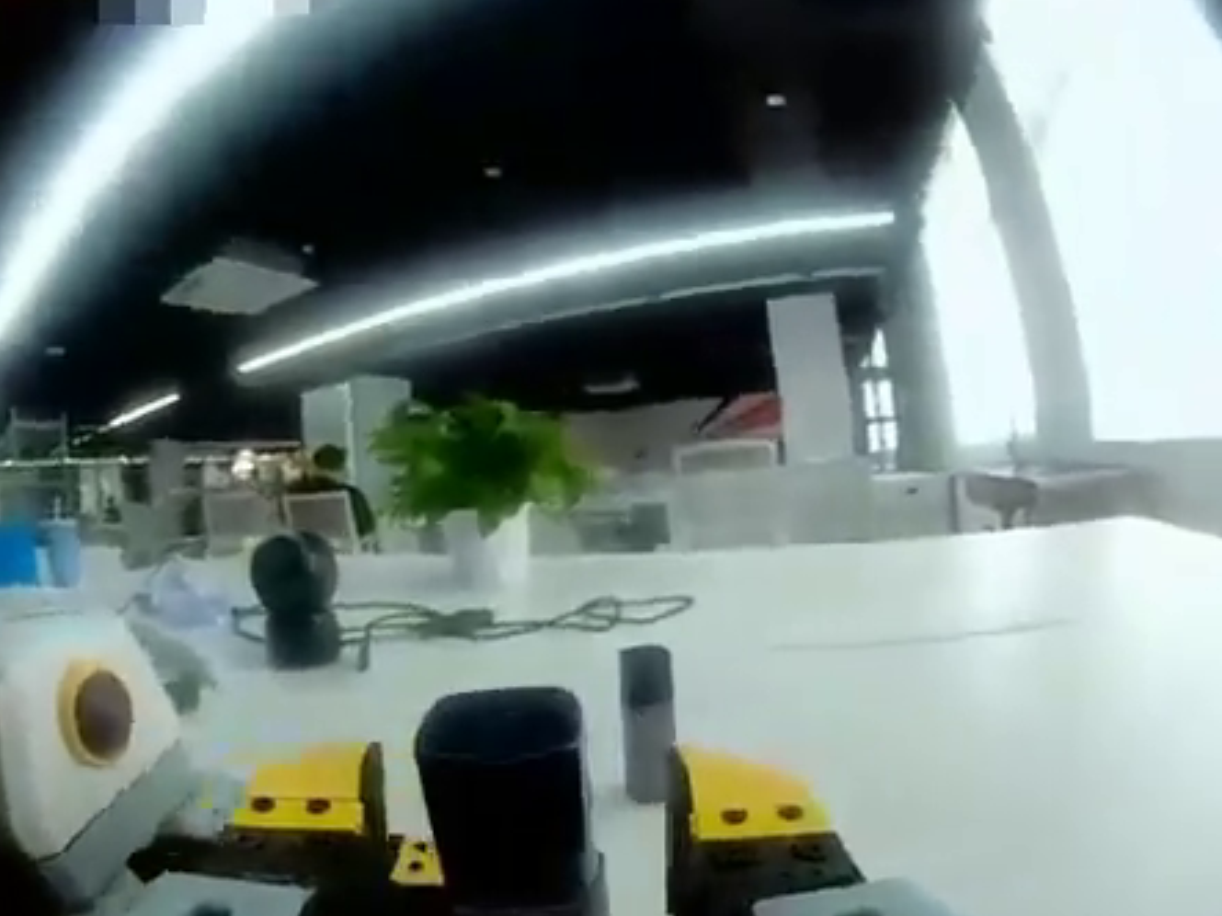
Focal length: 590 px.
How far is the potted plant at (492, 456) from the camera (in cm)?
91.6
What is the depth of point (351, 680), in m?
0.50
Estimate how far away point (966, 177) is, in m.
2.32
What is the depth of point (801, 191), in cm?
334.6
